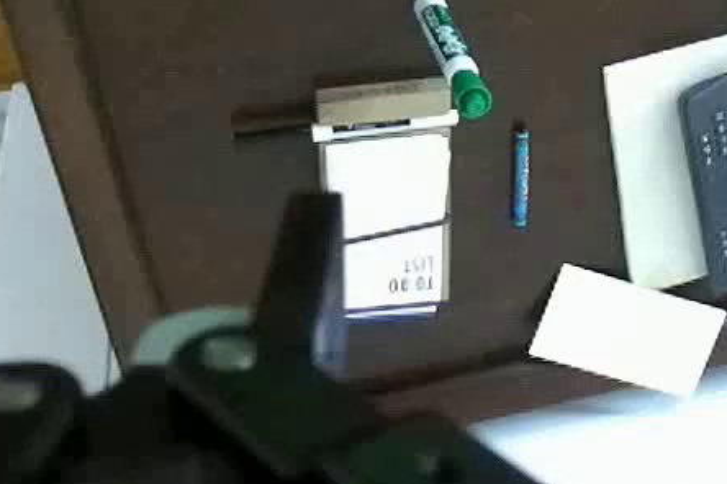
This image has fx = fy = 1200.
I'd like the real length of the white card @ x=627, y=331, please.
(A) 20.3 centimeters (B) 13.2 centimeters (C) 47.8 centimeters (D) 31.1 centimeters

B

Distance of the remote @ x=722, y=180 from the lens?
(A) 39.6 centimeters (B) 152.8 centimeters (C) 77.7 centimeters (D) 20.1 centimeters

C

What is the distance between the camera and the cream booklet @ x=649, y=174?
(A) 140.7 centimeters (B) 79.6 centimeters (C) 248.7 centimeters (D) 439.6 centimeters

B

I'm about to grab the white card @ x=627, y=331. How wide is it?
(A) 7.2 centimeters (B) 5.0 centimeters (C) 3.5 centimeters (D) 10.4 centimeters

A

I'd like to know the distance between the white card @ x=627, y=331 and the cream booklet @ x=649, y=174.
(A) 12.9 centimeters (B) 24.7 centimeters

A

